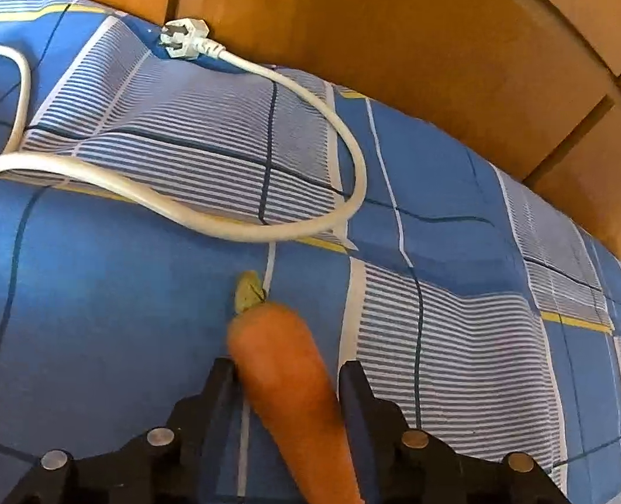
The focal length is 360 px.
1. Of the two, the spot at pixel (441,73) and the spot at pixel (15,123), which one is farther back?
The spot at pixel (441,73).
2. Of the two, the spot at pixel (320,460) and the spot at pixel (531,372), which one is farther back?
The spot at pixel (531,372).
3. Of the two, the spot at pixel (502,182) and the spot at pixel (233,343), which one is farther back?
The spot at pixel (502,182).
